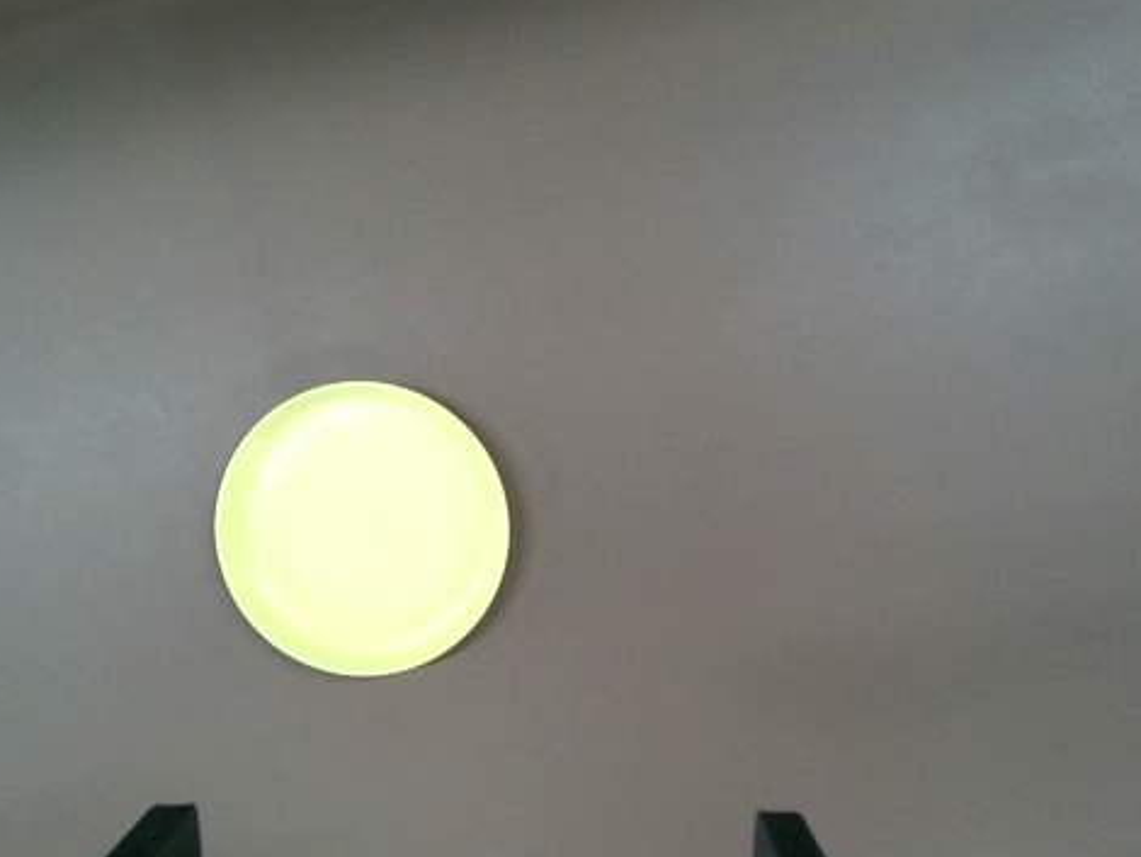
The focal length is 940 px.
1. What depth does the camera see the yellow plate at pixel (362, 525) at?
About 59.4 cm from the camera.
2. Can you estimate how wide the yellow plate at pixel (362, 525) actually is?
Just about 18.3 cm.
